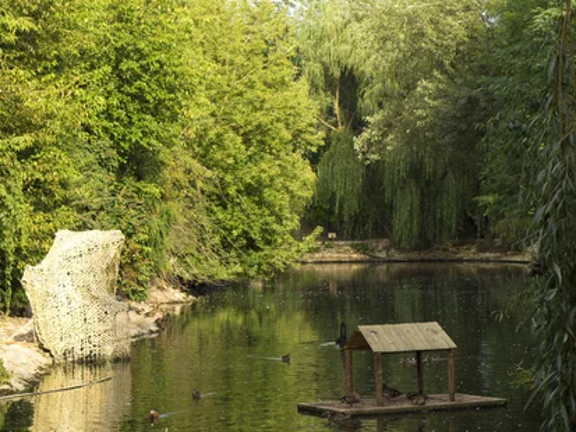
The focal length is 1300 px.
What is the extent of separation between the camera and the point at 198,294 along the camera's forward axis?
56.0m

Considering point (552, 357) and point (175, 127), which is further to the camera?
point (175, 127)

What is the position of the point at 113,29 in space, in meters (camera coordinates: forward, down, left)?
(42.54, -6.07, 5.68)

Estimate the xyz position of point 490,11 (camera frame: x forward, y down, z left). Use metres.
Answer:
(56.94, -8.92, -8.83)

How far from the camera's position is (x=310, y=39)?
242ft

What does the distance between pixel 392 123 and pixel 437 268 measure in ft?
26.1

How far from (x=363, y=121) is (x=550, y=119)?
67548mm

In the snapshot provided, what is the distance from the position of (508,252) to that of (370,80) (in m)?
12.3

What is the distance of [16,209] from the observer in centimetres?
2968

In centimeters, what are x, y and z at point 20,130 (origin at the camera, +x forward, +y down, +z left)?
(3319, -218, 682)

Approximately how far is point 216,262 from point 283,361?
18.5m

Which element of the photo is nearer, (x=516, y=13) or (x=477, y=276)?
(x=516, y=13)

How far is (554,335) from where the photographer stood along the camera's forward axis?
925 centimetres

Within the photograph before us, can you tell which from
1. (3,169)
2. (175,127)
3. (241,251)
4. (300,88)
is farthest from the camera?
(300,88)

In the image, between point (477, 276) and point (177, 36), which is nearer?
point (177, 36)

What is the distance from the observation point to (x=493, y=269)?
65.7 metres

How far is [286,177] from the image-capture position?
59.2m

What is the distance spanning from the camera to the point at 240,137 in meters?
56.0

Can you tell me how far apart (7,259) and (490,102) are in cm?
2988

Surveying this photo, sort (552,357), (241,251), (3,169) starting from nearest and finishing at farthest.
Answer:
(552,357)
(3,169)
(241,251)

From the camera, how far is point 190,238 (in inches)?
1917

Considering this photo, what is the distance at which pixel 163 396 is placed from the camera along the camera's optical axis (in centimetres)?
2607

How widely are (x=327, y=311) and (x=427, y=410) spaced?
22.4 m
